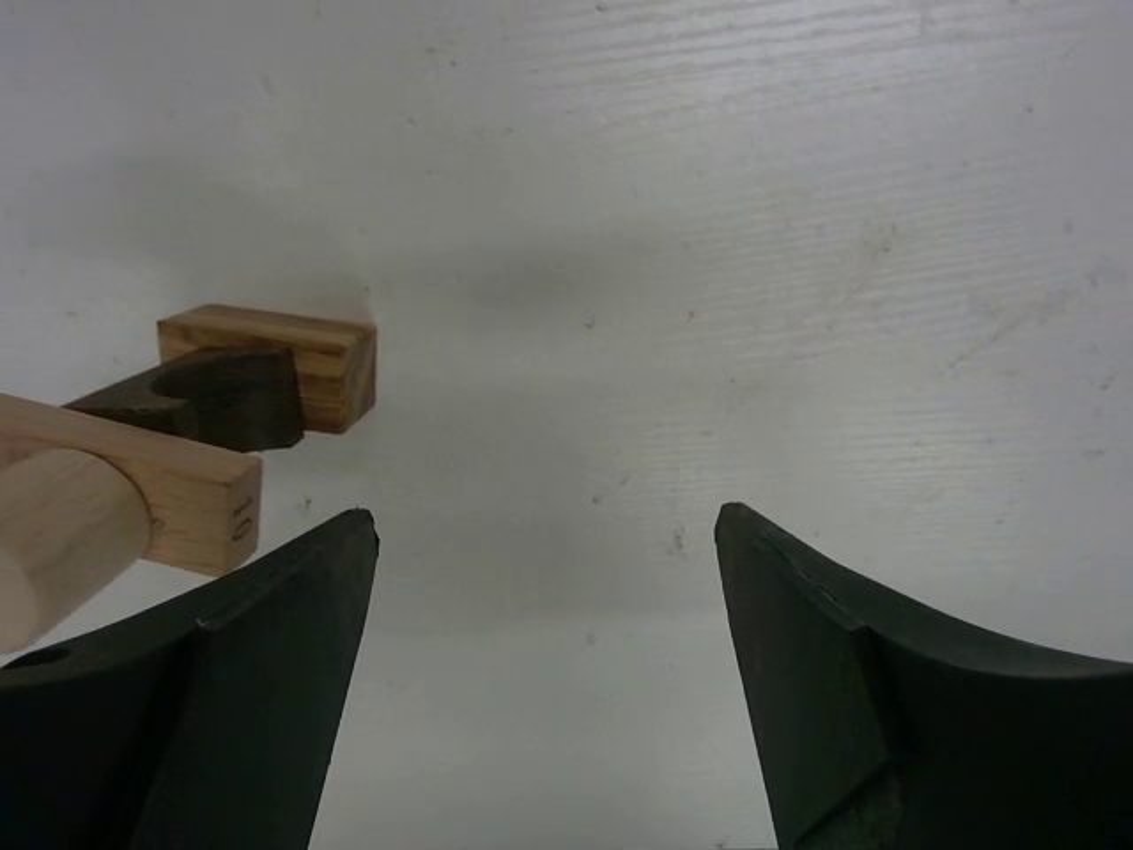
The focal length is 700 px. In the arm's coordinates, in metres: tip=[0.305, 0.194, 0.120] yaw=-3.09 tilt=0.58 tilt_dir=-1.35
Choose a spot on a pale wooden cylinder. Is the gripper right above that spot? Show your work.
Pale wooden cylinder: at (73, 514)
Going straight down, the gripper lands at: (585, 404)
Error right in the picture ≈ -0.085 m
Error up in the picture ≈ 0.011 m, ignoring height (the point only appears below the landing spot because of the viewpoint)
Picture right, in the arm's axes = (cos(yaw), sin(yaw)) = (cos(-3.09), sin(-3.09)) = (-0.999, -0.052)
Picture up, in the arm's axes = (-sin(yaw), cos(yaw)) = (0.052, -0.999)
Move = error right × picture right + error up × picture up = -0.085 × (-0.999, -0.052) + 0.011 × (0.052, -0.999) = (0.085, -0.007) m
Target = tip + move = (0.305, 0.194) + (0.085, -0.007) = (0.390, 0.187) m
Length of the move = √(0.085² + (-0.007)²) = 0.085 m
Lined up (within 0.02 m)? 0.085 ≥ 0.02, so no
